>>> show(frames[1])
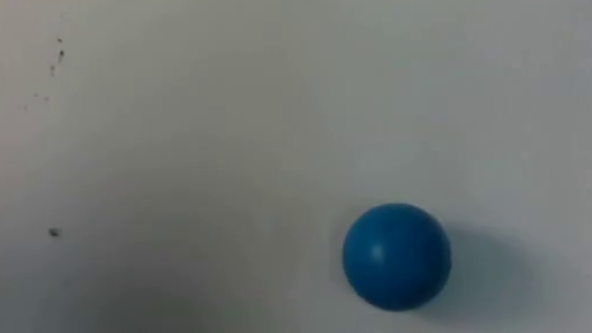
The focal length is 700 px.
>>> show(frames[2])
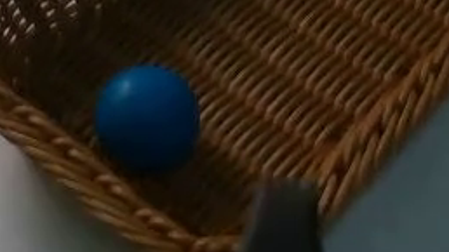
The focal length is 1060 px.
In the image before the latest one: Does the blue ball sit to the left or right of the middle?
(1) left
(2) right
(2)
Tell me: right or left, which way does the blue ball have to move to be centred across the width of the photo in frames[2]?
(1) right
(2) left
(1)
